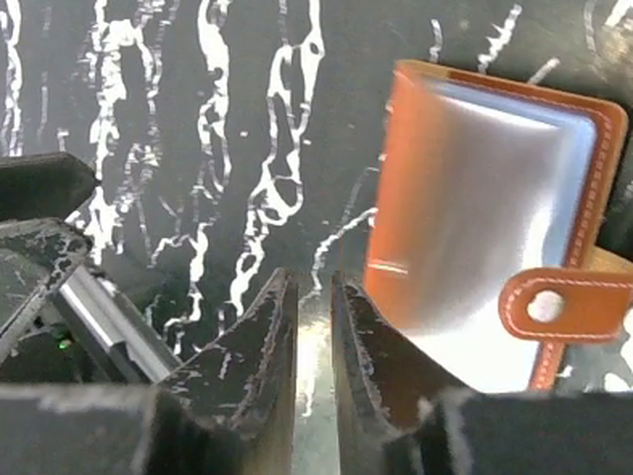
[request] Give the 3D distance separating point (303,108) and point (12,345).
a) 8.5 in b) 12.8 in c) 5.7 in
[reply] c)
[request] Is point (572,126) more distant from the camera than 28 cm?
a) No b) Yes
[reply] a)
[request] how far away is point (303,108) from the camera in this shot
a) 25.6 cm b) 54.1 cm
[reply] a)
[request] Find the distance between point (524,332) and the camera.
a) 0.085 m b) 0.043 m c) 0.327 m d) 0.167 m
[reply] d)
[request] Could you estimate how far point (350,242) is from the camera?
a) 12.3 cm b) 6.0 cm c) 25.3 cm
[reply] c)
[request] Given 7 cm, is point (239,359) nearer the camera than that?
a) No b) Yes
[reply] a)
